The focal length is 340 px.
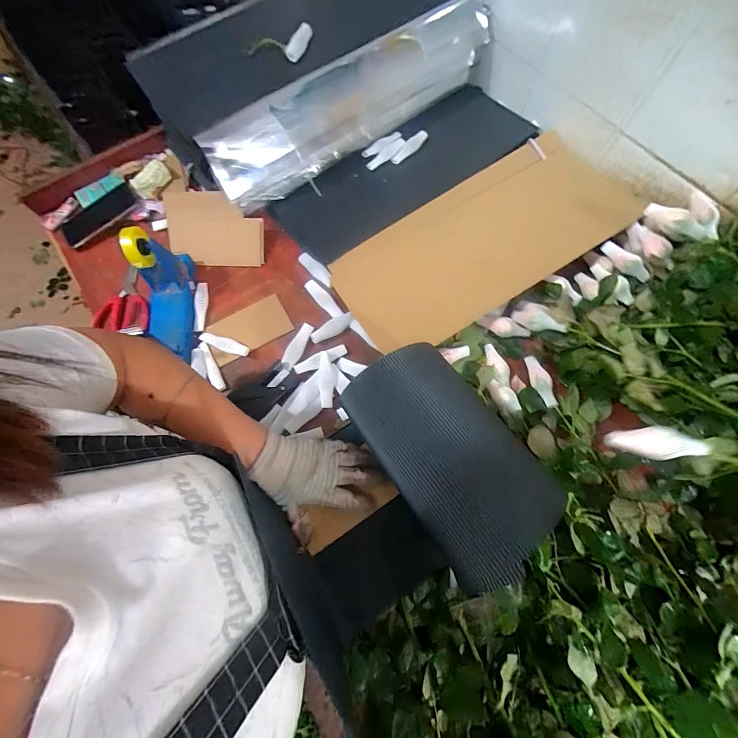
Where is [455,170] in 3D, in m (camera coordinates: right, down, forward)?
(0.181, -0.417, 0.724)

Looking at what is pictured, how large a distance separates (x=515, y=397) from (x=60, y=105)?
1450 mm

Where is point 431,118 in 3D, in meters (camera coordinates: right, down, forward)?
(0.133, -0.533, 0.731)

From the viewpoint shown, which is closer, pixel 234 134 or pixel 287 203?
pixel 234 134

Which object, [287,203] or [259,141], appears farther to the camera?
[287,203]

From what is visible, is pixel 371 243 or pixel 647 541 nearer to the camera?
pixel 647 541

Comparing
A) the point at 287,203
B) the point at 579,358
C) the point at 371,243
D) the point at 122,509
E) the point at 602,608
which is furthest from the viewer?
the point at 287,203

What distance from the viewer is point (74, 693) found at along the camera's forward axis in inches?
5.96

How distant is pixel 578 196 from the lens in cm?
77.0

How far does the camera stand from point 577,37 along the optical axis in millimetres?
580

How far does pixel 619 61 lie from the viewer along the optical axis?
561 mm

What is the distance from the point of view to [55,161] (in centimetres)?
181.8

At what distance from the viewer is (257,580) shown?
0.254 m

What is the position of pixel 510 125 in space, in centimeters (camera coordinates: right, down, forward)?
(29.7, -51.1, 72.4)

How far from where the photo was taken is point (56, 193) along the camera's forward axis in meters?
0.687

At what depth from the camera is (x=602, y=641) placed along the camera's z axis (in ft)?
1.118

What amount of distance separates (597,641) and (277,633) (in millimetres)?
322

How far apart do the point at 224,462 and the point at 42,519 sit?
14.1 centimetres

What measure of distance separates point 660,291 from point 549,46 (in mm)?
479

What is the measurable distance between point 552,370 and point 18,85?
242.0 cm

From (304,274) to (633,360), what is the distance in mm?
514

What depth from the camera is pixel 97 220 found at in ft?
2.212

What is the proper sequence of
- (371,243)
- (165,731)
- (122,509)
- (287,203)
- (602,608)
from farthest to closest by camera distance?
(287,203)
(371,243)
(602,608)
(122,509)
(165,731)
